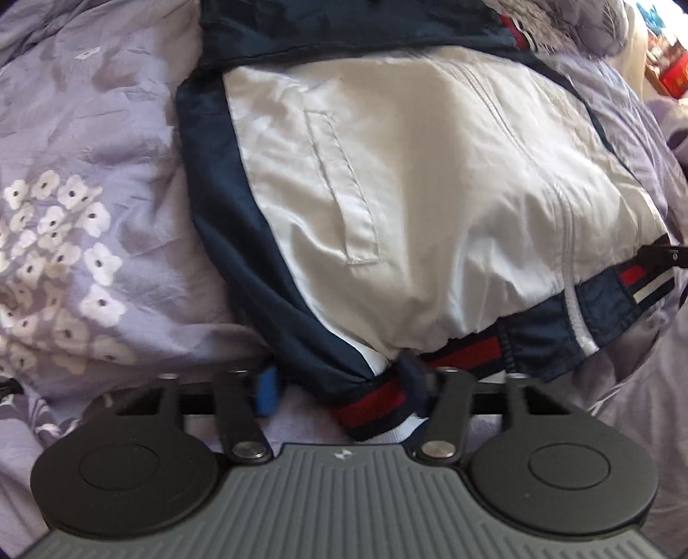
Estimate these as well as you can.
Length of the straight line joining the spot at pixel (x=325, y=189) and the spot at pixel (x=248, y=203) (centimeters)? 4.2 cm
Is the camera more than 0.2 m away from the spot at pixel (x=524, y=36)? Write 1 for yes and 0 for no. 1
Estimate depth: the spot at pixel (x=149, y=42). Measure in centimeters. 22.9 cm
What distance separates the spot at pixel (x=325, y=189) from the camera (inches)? 6.6 in
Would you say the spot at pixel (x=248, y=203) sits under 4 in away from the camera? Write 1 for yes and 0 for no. 0
